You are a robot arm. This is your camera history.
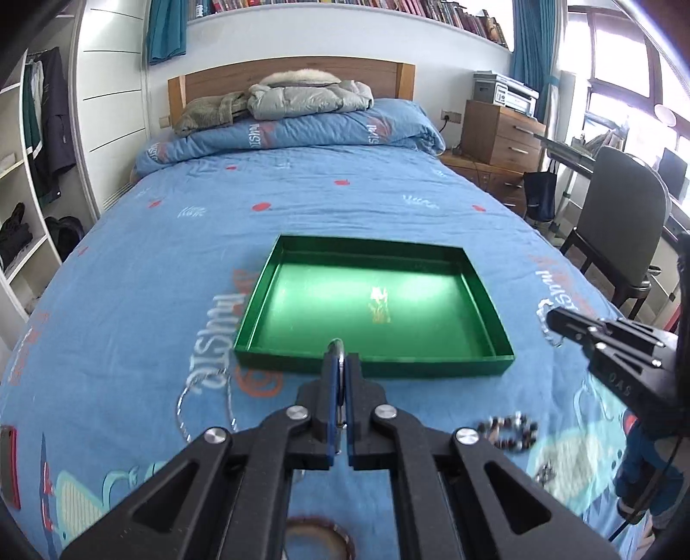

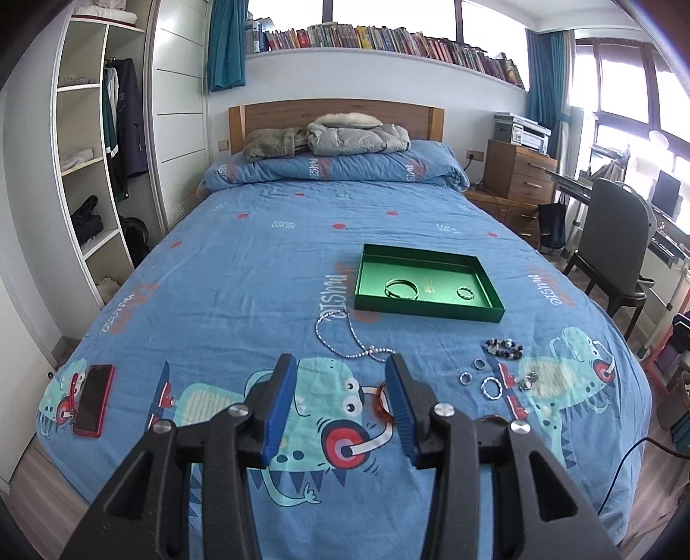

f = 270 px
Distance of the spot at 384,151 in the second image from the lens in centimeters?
134.8cm.

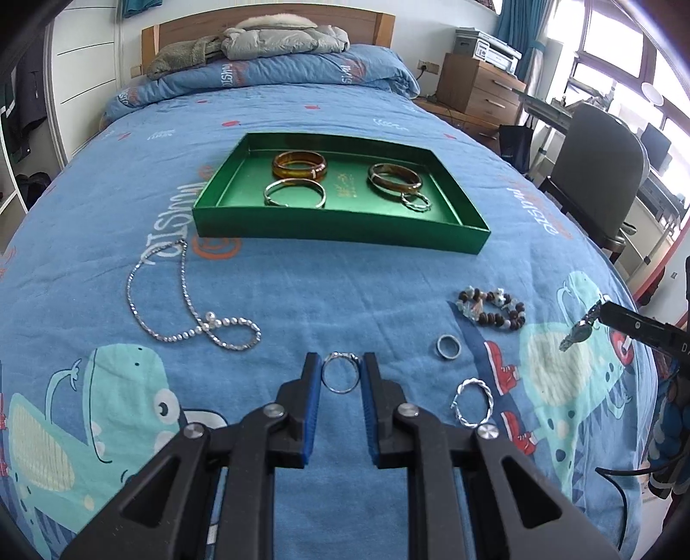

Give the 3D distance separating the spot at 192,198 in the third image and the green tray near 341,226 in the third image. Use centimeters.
19.2cm.

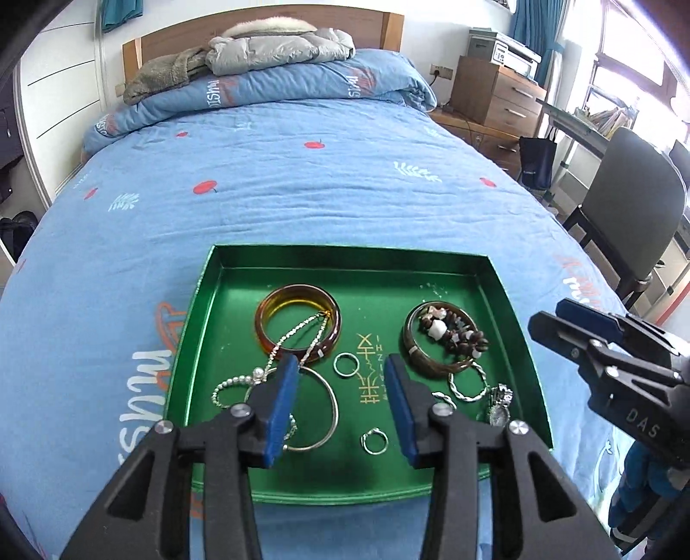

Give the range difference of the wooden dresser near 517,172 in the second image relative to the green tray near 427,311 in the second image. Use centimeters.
100.9cm.

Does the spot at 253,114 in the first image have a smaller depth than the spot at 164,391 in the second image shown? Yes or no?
No.

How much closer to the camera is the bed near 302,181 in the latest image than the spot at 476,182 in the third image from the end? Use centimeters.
150.8cm.

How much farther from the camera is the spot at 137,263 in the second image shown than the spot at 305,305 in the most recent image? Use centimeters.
95.6cm.

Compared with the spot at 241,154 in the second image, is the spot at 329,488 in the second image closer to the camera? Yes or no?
Yes.

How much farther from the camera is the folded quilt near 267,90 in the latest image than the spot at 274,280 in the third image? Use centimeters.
54.0cm.

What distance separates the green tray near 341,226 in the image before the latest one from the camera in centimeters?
23.6cm.

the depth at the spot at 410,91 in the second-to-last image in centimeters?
106.6cm.

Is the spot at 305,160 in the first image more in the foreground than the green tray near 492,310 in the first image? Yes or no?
No.

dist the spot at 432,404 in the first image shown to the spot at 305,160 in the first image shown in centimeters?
90.2cm.

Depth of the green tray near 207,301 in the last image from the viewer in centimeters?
22.6cm.

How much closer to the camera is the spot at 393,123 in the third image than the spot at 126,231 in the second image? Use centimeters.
48.8cm.

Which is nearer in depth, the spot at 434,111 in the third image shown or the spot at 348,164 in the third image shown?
The spot at 348,164 in the third image shown.

